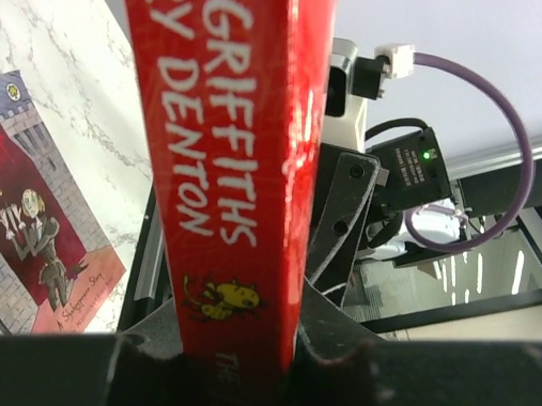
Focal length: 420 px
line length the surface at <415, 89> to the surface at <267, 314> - 0.72 metres.
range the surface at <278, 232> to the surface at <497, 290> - 4.82 metres.
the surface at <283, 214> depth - 0.06 metres.
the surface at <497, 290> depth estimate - 4.23 metres.
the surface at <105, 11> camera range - 0.52 metres.
